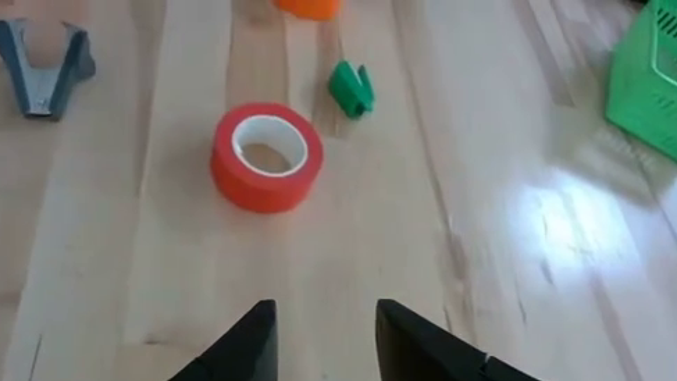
[request] How far past the fingertips, in the pointing direction, is the orange tape roll at 266,124?
A: 17 cm B: 10 cm
[reply] A: 17 cm
[request] How far past the fingertips, in the pointing direction, is the green basket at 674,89?
A: 28 cm B: 16 cm
[reply] A: 28 cm
[request] Say whether the arm needs to shift left or right to align with the orange tape roll at 266,124.
A: right B: left
[reply] B: left
[request] In the gripper's frame of reference, is the orange tape roll at 266,124 up or down from the jaws' axis, and how much?
A: 3 cm up B: 3 cm down
[reply] A: 3 cm up
[request] Please tell me how far I should go up or down in the end effector's frame to center on the green basket.
A: 5 cm up B: 5 cm down
[reply] A: 5 cm up
